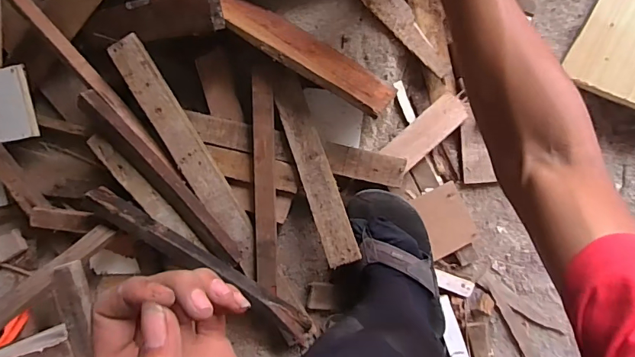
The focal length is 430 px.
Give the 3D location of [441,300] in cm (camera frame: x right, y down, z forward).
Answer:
(20.5, 20.1, 70.7)

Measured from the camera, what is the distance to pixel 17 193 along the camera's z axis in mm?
729

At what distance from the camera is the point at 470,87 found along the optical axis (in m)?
0.411

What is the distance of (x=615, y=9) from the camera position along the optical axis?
2.120 feet

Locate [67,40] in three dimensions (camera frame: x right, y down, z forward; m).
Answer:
(-0.410, -0.227, 0.702)

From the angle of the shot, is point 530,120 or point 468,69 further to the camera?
point 468,69

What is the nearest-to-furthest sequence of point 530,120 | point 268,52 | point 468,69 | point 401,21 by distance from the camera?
point 530,120 < point 468,69 < point 268,52 < point 401,21

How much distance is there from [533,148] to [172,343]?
0.301 meters

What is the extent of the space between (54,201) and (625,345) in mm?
825

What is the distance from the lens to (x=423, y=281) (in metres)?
0.662

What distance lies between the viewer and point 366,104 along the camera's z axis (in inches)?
23.69

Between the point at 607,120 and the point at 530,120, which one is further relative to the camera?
the point at 607,120

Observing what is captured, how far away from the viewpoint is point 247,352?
2.404 ft

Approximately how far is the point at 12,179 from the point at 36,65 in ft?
0.677

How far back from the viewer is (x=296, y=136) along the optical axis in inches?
26.23

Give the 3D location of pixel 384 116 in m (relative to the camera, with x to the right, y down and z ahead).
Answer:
(0.112, -0.105, 0.721)

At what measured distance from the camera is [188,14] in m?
0.624

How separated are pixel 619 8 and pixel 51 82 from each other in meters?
0.944

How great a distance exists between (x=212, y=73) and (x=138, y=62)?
0.382ft

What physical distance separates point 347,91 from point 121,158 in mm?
386

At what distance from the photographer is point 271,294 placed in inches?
26.53

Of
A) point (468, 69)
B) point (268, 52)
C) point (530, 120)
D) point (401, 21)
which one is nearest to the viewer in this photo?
point (530, 120)
